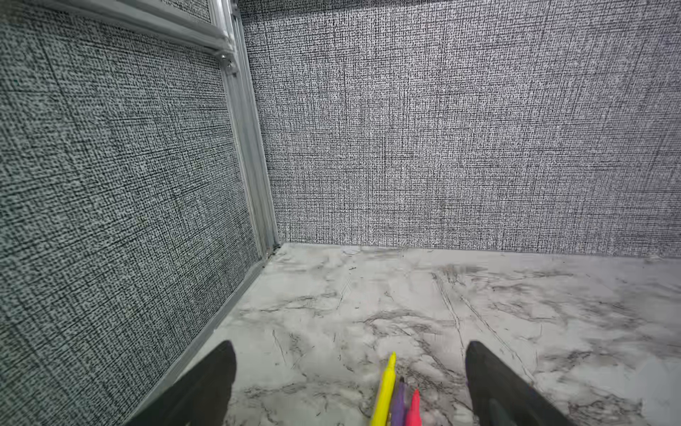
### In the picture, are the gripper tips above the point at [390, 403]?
Yep.

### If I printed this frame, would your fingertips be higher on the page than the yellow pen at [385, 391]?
Yep.

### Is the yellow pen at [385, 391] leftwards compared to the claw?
Nope

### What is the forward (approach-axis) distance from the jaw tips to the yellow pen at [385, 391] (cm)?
8.2 cm along the approach axis.

